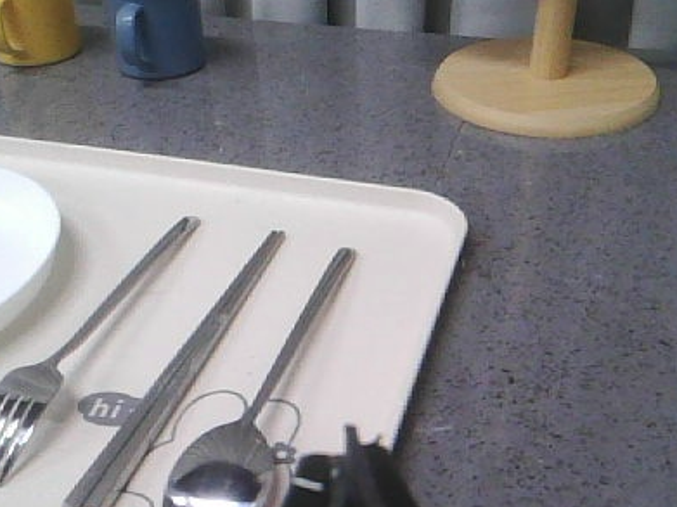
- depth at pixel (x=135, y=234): 44.5 centimeters
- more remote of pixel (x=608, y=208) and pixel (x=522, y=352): pixel (x=608, y=208)
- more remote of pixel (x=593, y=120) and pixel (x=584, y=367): pixel (x=593, y=120)
